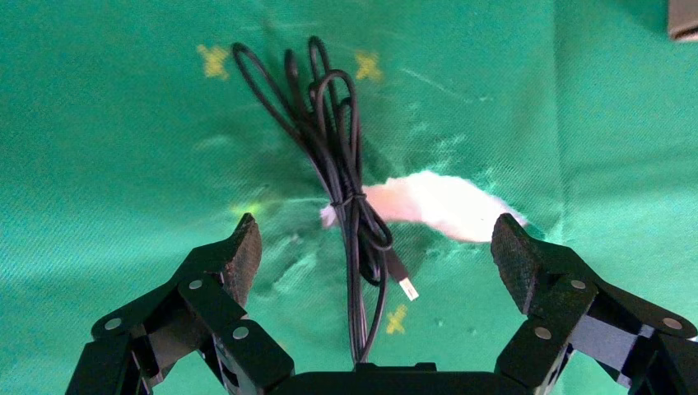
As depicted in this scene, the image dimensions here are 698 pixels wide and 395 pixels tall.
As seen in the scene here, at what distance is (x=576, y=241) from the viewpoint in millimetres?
186

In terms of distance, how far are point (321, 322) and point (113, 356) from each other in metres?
0.106

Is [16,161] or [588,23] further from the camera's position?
[588,23]

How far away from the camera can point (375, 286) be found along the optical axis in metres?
0.173

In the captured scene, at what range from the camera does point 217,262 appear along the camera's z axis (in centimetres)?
11.0

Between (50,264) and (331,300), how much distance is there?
0.123m

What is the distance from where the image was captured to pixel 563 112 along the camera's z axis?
0.176m

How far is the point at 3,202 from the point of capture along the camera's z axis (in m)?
0.147

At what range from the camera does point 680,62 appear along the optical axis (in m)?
0.183

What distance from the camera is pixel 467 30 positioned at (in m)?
0.164

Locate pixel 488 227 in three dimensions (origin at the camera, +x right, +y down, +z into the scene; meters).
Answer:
(0.068, 0.013, 0.178)

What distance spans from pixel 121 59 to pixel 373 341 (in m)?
0.167

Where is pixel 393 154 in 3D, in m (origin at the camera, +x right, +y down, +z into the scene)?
(0.019, -0.022, 0.166)

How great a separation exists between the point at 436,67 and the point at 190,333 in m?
0.145

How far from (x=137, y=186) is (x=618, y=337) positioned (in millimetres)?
177

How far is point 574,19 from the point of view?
0.562 feet

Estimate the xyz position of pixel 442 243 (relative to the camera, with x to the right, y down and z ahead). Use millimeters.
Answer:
(44, 20, 175)

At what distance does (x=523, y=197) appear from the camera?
17.8cm

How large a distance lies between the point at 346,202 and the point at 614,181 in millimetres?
141
